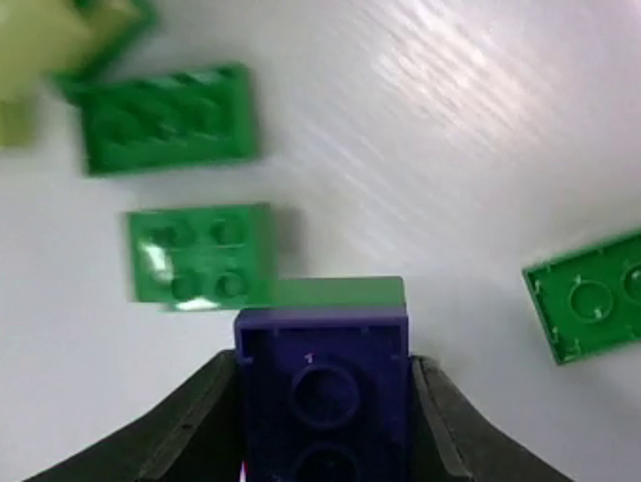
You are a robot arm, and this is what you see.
Guess how far the point at (318, 174) is from the lens. Report lengths in centimeters. Reply in plain English. Answer: Along the camera's viewing axis, the point at (318, 174) is 25.0 cm out.
How far away does the point at (560, 405) sit from the point where this was shot? Report lengths in centimeters. Reply in plain English. Answer: The camera sees the point at (560, 405) at a depth of 23.3 cm.
The point at (505, 271) is how far from the camera? Report lengths in centimeters. Reply in plain English. Answer: Seen from the camera, the point at (505, 271) lies at a depth of 23.4 cm.
Range to the point at (549, 25)? Report lengths in centimeters. Reply in plain English. Answer: From where the picture was taken, the point at (549, 25) is about 22.3 cm away.
Depth to the point at (150, 137), please. Report lengths in centimeters. Reply in plain English. Answer: The image puts the point at (150, 137) at a depth of 25.5 cm.
